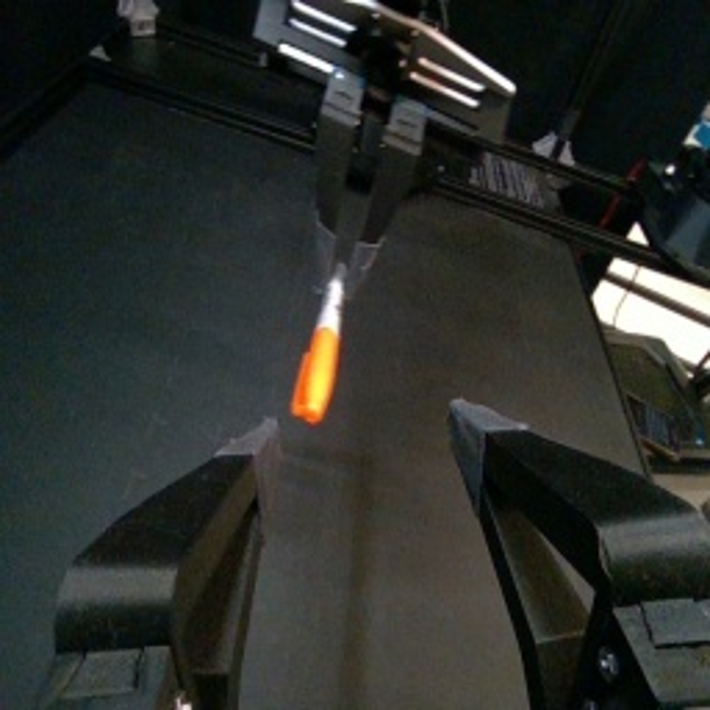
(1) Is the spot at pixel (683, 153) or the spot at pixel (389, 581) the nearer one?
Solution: The spot at pixel (389, 581).
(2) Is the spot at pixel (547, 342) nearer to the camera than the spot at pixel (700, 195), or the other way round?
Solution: The spot at pixel (547, 342).
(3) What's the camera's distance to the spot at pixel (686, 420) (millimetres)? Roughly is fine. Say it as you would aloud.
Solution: Seven hundred seventy-seven millimetres.
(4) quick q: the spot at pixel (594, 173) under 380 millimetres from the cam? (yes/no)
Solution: No.
